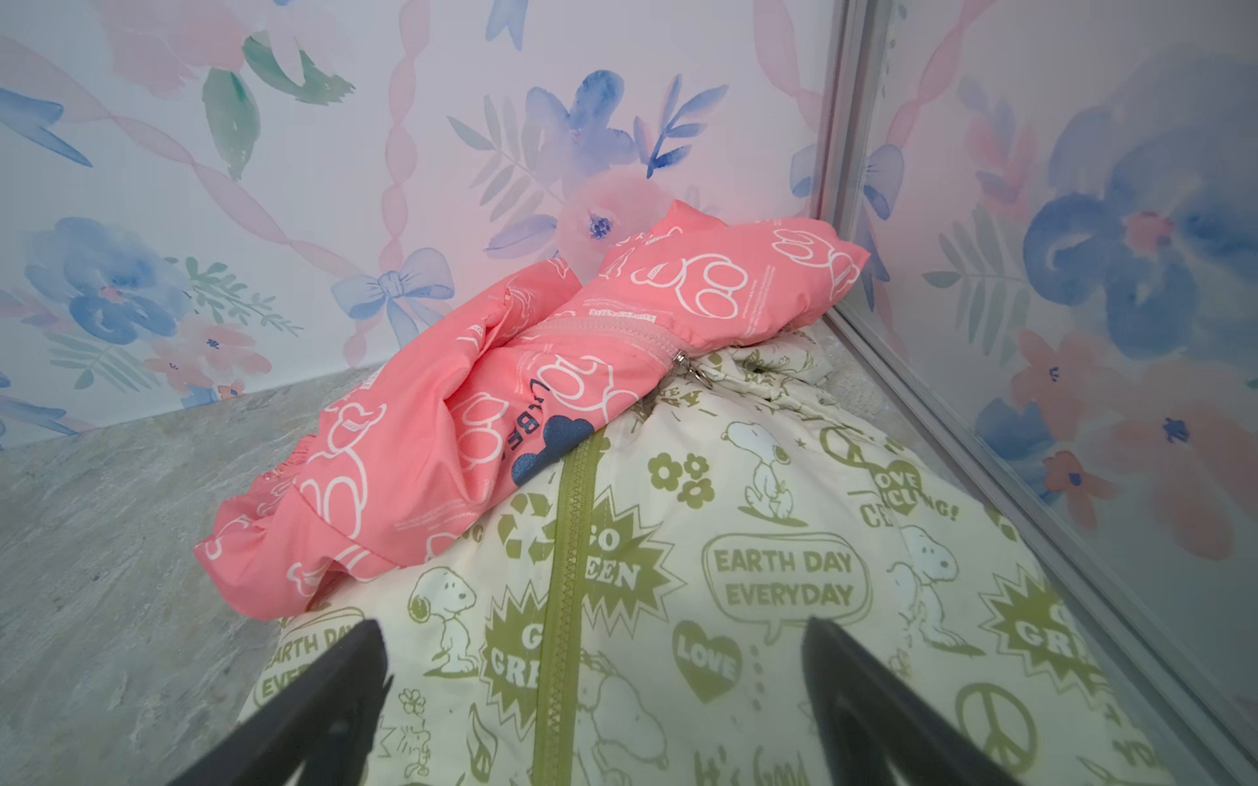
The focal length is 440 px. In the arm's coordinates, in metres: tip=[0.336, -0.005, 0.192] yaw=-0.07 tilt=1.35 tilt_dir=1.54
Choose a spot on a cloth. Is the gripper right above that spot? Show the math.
Cloth: at (508, 383)
Going straight down, the gripper lands at: (646, 773)
Error right in the image ≈ -0.051 m
Error up in the image ≈ 0.138 m
Image right, in the arm's axes = (cos(yaw), sin(yaw)) = (cos(-0.07), sin(-0.07)) = (0.998, -0.070)
Image up, in the arm's axes = (-sin(yaw), cos(yaw)) = (0.070, 0.998)
Move = error right × image right + error up × image up = -0.051 × (0.998, -0.070) + 0.138 × (0.070, 0.998) = (-0.041, 0.141) m
Goal = tip + move = (0.336, -0.005) + (-0.041, 0.141) = (0.295, 0.136) m
Distance to move = √((-0.041)² + 0.141²) = 0.147 m
Lined up (within 0.02 m)? 0.147 ≥ 0.02, so no
